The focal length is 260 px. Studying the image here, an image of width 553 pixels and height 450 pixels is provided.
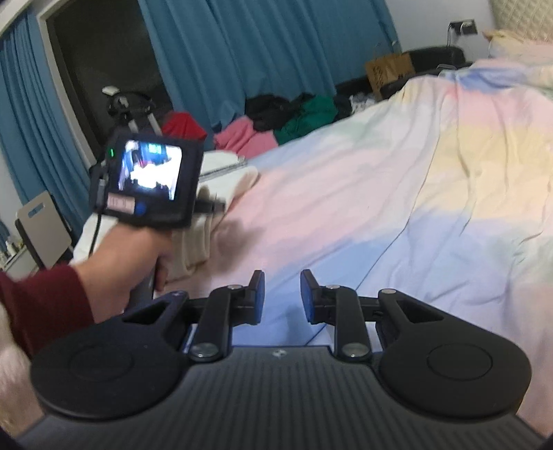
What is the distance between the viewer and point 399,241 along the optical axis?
239 millimetres

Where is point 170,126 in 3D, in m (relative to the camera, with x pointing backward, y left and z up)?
(-1.174, 0.580, 0.483)

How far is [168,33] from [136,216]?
159.6 cm

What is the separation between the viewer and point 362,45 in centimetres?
142.2

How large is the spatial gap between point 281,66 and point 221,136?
617mm

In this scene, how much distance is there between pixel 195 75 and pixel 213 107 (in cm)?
23.6

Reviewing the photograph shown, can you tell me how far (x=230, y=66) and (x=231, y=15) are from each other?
368 mm

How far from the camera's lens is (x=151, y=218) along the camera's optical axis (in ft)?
0.705

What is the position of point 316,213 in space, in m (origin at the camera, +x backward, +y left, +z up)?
(-0.336, -0.043, 0.009)

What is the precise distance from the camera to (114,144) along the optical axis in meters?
0.199

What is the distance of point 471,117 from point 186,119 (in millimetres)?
1218

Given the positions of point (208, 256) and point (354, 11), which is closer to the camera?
point (208, 256)

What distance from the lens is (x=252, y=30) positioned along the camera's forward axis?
1286 millimetres

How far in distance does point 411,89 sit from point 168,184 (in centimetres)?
69.0

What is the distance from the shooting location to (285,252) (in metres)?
0.293

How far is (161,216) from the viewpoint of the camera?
217 mm

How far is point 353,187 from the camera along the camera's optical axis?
35.5cm

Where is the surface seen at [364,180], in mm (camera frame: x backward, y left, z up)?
(-360, -118, 57)

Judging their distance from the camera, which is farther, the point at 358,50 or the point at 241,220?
the point at 358,50

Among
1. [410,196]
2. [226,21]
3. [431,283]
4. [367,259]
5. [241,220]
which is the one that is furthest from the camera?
[226,21]

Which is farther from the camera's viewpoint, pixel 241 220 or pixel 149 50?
pixel 149 50

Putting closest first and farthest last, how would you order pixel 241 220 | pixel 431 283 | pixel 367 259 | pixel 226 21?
pixel 431 283, pixel 367 259, pixel 241 220, pixel 226 21

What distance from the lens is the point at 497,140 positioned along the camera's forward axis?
0.309 meters
